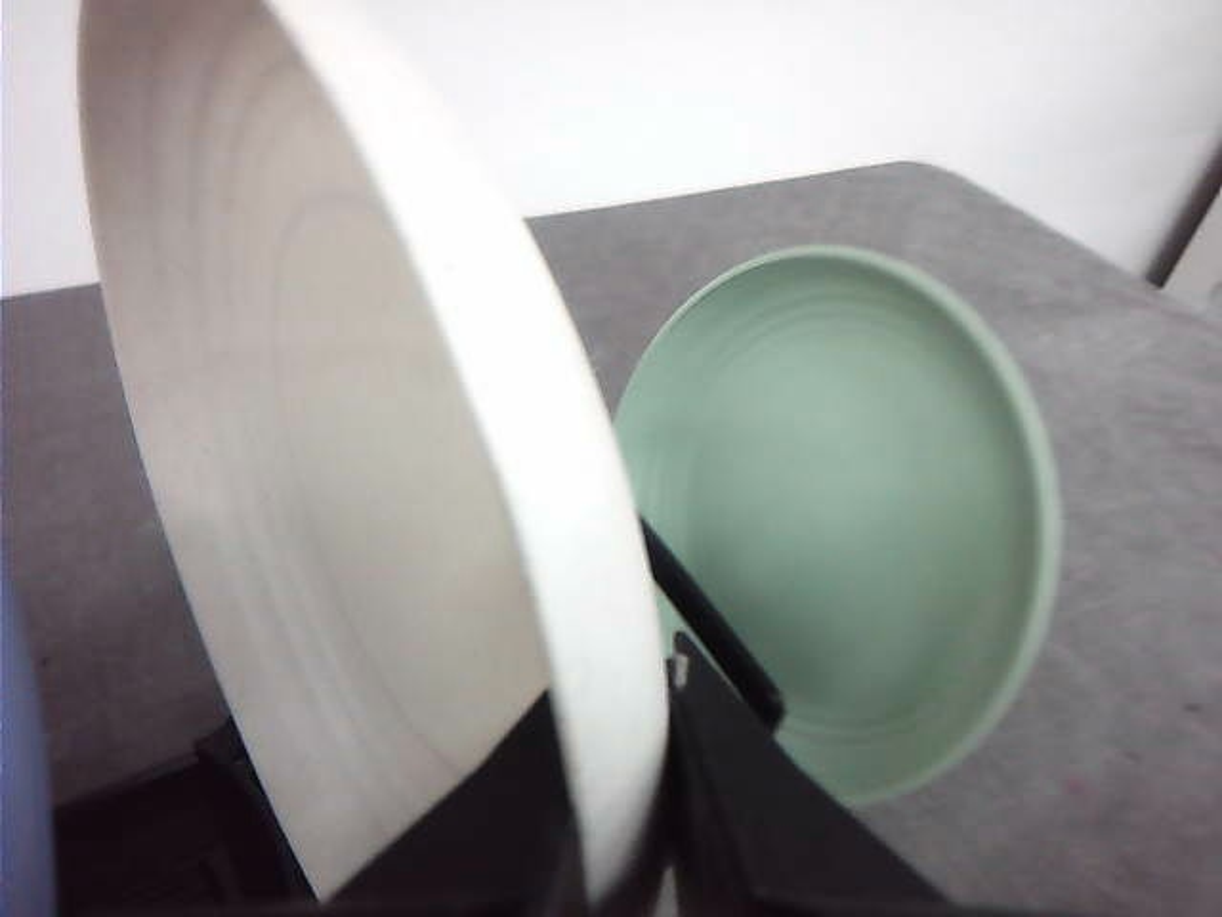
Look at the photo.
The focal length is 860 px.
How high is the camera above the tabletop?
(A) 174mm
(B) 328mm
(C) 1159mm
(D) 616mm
B
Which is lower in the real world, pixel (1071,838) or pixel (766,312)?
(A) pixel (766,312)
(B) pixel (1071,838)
B
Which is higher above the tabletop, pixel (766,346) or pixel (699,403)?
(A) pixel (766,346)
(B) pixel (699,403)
A
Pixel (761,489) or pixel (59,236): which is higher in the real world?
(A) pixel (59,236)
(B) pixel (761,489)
B
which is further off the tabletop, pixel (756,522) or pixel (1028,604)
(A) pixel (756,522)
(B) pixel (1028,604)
B
